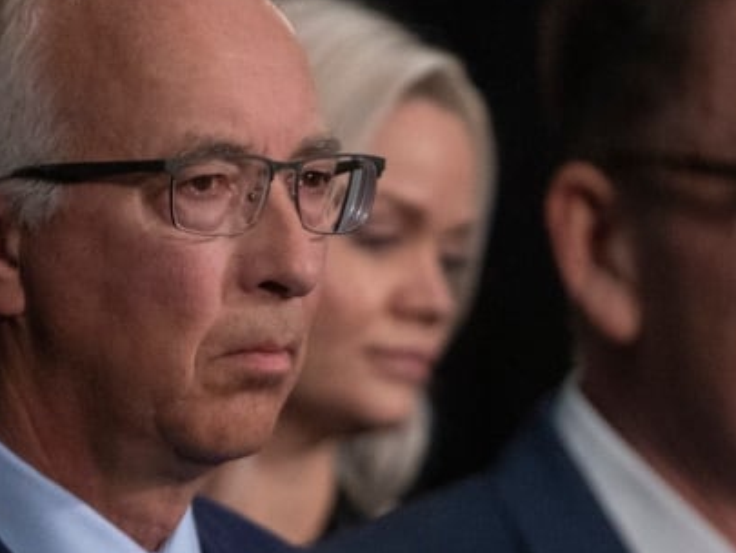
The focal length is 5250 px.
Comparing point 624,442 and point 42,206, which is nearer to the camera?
point 624,442

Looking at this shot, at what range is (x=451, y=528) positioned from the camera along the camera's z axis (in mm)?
3049

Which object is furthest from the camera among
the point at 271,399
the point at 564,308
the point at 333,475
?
the point at 564,308

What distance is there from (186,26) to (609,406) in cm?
153

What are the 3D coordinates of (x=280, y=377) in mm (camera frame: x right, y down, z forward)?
(-74, 85, 4434)

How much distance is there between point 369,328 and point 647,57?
4019mm

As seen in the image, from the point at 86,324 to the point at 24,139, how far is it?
208mm

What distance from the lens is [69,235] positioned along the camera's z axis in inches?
179

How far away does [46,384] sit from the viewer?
14.6 ft

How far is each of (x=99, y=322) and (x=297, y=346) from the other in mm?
171

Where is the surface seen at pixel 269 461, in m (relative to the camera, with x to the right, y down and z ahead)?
(-0.13, 0.24, 6.91)

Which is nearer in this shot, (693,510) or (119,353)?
(693,510)

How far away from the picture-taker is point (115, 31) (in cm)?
456

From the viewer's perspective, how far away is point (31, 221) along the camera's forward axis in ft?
14.9

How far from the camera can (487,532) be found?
3.06 meters

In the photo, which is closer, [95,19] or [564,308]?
[95,19]

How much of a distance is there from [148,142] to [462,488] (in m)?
1.42

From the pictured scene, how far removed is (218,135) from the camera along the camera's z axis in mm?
4477

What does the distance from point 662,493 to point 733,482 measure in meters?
0.07

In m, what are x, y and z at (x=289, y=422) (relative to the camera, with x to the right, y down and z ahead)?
(-0.10, 0.19, 6.96)

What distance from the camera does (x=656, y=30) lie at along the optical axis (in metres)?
2.97

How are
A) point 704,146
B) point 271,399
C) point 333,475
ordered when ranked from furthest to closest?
point 333,475 → point 271,399 → point 704,146

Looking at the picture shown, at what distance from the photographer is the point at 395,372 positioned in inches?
276
